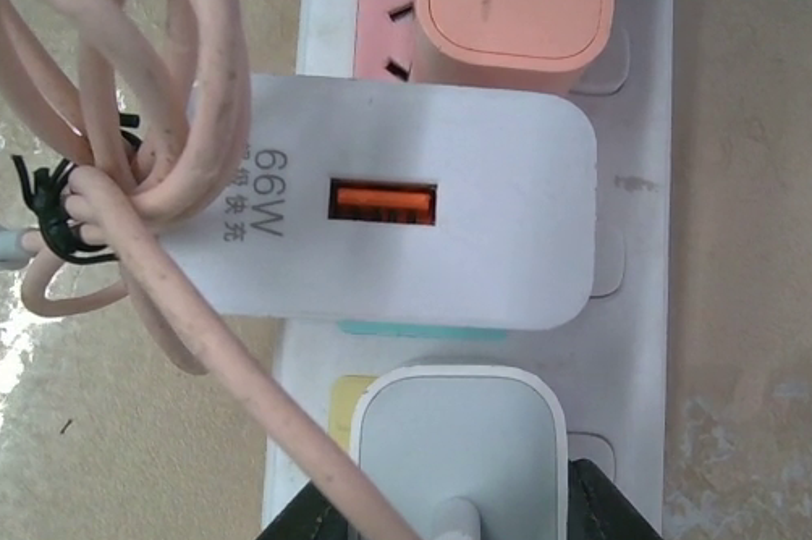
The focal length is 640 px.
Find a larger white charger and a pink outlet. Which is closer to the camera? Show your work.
Larger white charger: at (499, 257), depth ≈ 7.9 cm
Pink outlet: at (384, 39), depth ≈ 12.7 cm
Compare the depths: 7.9 < 12.7
Answer: larger white charger
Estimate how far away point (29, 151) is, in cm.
16.4
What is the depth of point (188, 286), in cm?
6.4
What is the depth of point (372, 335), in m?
0.122
